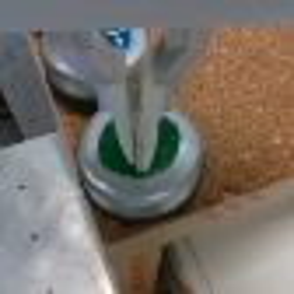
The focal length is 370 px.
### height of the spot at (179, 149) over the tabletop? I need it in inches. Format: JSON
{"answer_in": 1.4}

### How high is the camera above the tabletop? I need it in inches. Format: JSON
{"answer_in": 7.8}

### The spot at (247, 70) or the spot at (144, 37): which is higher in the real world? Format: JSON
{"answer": "spot at (144, 37)"}

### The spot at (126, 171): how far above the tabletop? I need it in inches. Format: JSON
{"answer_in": 1.5}

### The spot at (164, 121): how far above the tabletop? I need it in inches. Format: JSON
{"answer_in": 1.5}

